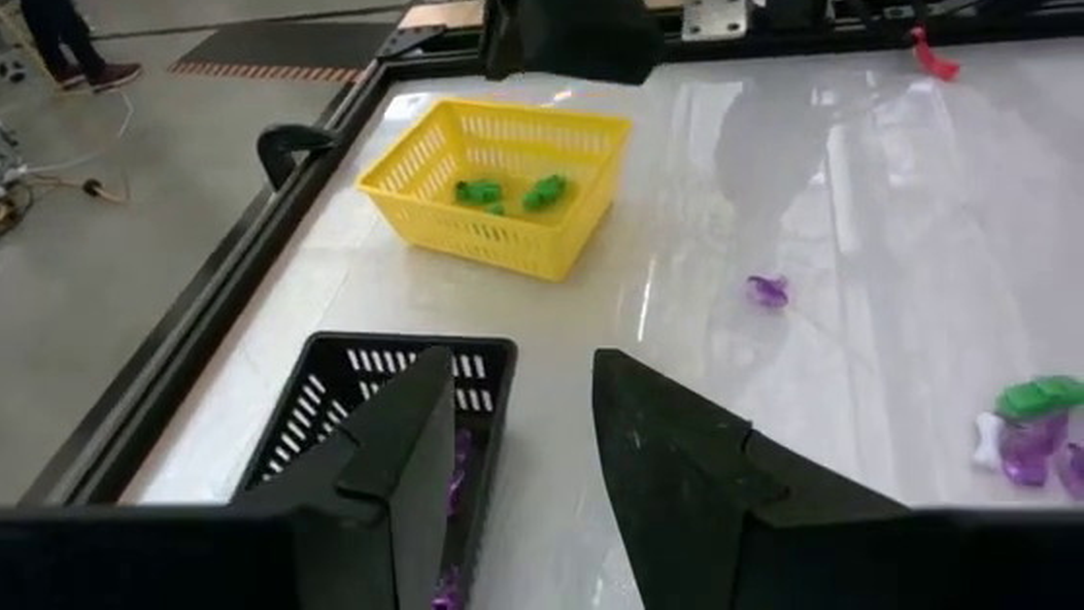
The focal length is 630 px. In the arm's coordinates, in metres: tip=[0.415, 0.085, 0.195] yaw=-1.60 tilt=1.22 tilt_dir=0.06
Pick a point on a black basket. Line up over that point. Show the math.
Black basket: at (348, 366)
Spot straight below the gripper: below the image
Offset right in the image: about -0.109 m
Offset up in the image: about 0.146 m
Image right, in the arm's axes = (cos(yaw), sin(yaw)) = (cos(-1.60), sin(-1.60)) = (-0.029, -1.000)
Image up, in the arm's axes = (-sin(yaw), cos(yaw)) = (1.000, -0.029)
Move = offset right * image right + offset up * image up = -0.109 * (-0.029, -1.000) + 0.146 * (1.000, -0.029) = (0.149, 0.105) m
Target = tip + move = (0.415, 0.085) + (0.149, 0.105) = (0.564, 0.190) m
Length of the move = sqrt(0.149^2 + 0.105^2) = 0.182 m
Already lined up (within 0.02 m)? 0.182 >= 0.02, so no
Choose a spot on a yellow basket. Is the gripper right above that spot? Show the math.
Yellow basket: at (511, 144)
Spot straight below the gripper: below the image
Offset right in the image: about -0.013 m
Offset up in the image: about 0.333 m
Image right, in the arm's axes = (cos(yaw), sin(yaw)) = (cos(-1.60), sin(-1.60)) = (-0.029, -1.000)
Image up, in the arm's axes = (-sin(yaw), cos(yaw)) = (1.000, -0.029)
Move = offset right * image right + offset up * image up = -0.013 * (-0.029, -1.000) + 0.333 * (1.000, -0.029) = (0.333, 0.003) m
Target = tip + move = (0.415, 0.085) + (0.333, 0.003) = (0.748, 0.088) m
Length of the move = sqrt(0.333^2 + 0.003^2) = 0.333 m
Lined up (within 0.02 m)? 0.333 >= 0.02, so no
